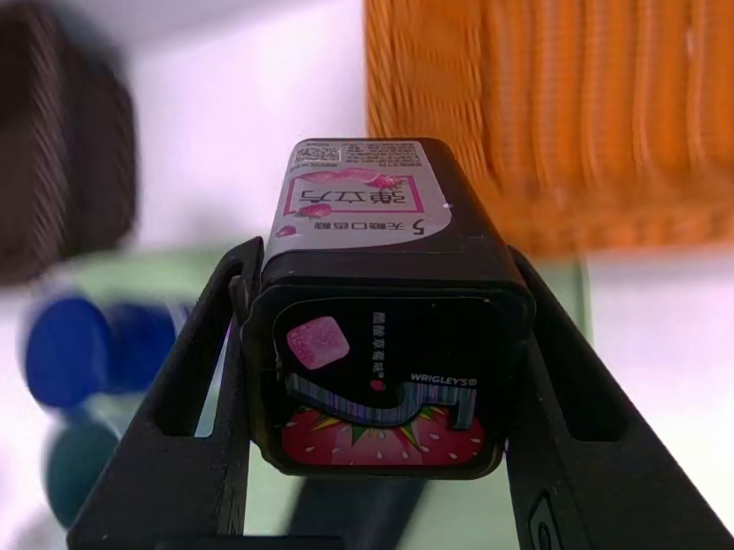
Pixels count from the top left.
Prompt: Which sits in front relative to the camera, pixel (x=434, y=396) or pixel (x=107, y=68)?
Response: pixel (x=434, y=396)

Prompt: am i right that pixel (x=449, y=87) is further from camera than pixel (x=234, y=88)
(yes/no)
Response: no

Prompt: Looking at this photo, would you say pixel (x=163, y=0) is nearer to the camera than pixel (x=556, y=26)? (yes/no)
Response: no

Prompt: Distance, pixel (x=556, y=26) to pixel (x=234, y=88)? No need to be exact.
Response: ~9 in

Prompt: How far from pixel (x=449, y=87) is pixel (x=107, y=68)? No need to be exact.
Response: ~11 in

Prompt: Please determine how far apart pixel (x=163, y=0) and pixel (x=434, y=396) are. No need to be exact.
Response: ~15 in

